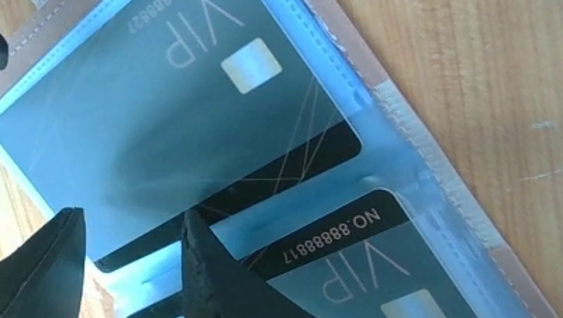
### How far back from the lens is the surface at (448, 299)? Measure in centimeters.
13.1 centimeters.

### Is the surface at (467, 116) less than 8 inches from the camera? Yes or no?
Yes.

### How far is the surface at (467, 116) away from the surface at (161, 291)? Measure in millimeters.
87 millimeters.

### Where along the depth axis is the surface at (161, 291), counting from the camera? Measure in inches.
6.3 inches.

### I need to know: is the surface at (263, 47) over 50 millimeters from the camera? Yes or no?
Yes.

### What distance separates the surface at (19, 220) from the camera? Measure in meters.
0.183 meters.

